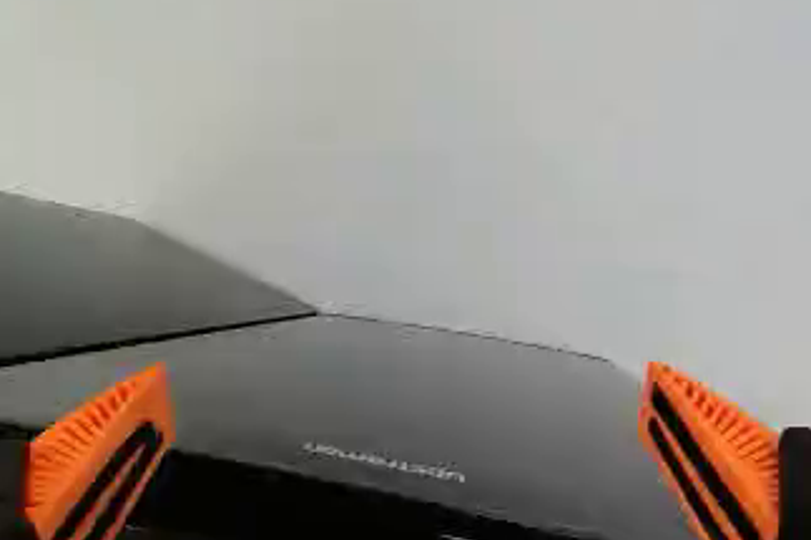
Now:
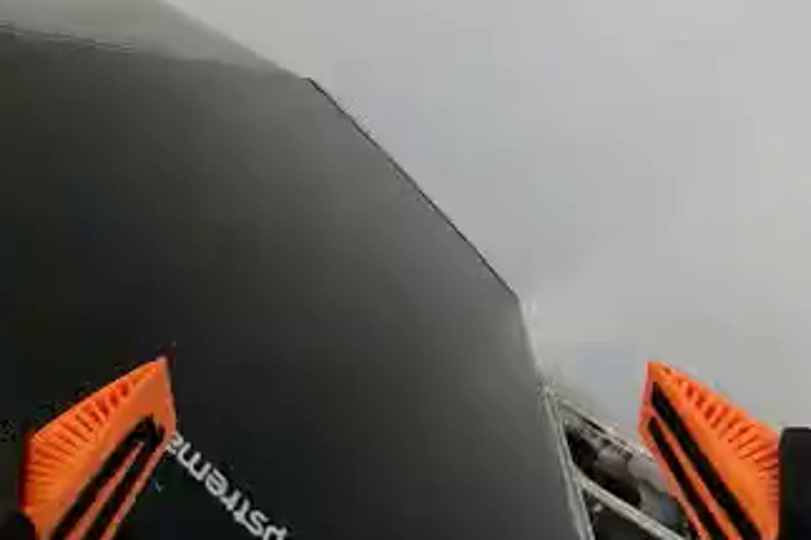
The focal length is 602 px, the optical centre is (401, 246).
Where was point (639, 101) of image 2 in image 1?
[626, 326]
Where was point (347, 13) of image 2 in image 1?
[366, 259]
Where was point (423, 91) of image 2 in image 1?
[433, 322]
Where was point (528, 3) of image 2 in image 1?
[520, 246]
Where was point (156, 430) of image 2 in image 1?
on the gripper
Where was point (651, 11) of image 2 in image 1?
[626, 250]
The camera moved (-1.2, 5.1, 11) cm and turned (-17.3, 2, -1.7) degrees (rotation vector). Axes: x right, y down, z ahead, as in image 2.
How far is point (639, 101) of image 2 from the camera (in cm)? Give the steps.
Match in image 1: (626, 326)
Lens distortion: small
Corrected for the turn = (626, 326) rotated by (17.3, -2, 1.7) degrees = (603, 149)
Disparity in y = 149 - 101 = 48 px
Pixels from centre = 149 - 246 = -97 px
Depth = (focal length · move down - pixels from centre · move ahead) / disparity = (602 · 5.1 - (-97) · 11) / 48 = (3070.2 - (-1067)) / 48 = 4137.2 / 48 = 86.2 cm
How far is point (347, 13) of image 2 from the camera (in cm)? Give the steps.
Match in image 1: (366, 259)
Lens distortion: small
Corrected for the turn = (366, 259) rotated by (17.3, -2, 1.7) degrees = (345, 71)
Disparity in y = 71 - 13 = 58 px
Pixels from centre = 71 - 246 = -175 px
Depth = (focal length · move down - pixels from centre · move ahead) / disparity = (602 · 5.1 - (-175) · 11) / 58 = (3070.2 - (-1925)) / 58 = 4995.2 / 58 = 86.1 cm
